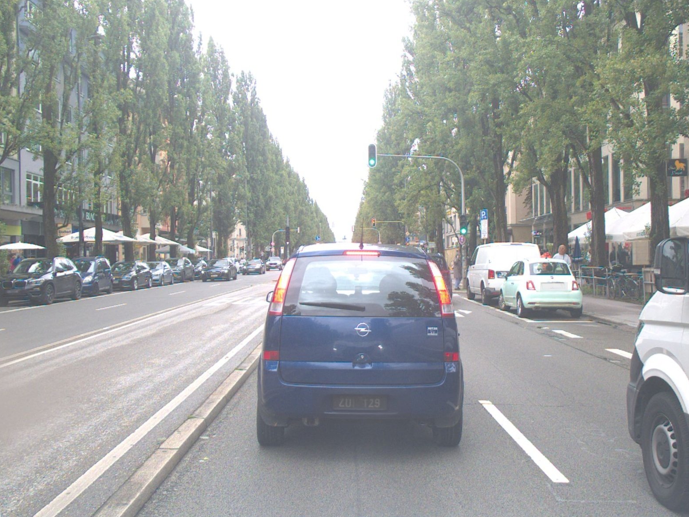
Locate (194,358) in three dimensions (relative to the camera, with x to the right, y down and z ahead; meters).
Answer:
(-2.09, 1.33, 9.96)

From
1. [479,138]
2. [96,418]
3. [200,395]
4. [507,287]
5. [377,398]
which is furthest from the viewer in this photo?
[479,138]

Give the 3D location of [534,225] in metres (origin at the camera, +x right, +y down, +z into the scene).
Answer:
(16.87, -2.77, 62.69)

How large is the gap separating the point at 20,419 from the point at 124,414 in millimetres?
860

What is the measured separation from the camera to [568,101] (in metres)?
25.3

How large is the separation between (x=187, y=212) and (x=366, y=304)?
64588mm

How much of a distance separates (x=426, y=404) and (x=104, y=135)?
46.0 m

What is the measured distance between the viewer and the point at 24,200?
49069 millimetres

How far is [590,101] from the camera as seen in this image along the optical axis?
22.4 meters

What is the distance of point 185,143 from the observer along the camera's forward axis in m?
68.6

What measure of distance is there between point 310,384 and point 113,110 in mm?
44778

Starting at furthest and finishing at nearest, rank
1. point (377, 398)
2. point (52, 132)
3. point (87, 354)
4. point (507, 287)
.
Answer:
point (52, 132), point (507, 287), point (87, 354), point (377, 398)

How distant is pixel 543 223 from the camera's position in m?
59.9

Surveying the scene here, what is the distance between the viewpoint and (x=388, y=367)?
5.30 m

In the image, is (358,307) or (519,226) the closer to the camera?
(358,307)

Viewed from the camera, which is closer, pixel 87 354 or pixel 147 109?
pixel 87 354

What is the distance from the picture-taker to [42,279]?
25642 millimetres

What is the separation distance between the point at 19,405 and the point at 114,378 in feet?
5.19

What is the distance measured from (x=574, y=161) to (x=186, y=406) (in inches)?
979

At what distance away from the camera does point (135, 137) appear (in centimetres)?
5494

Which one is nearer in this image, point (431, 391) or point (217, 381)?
point (431, 391)

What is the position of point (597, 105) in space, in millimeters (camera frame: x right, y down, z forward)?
(7691, -4433, 21455)

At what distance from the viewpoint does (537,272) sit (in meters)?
18.2
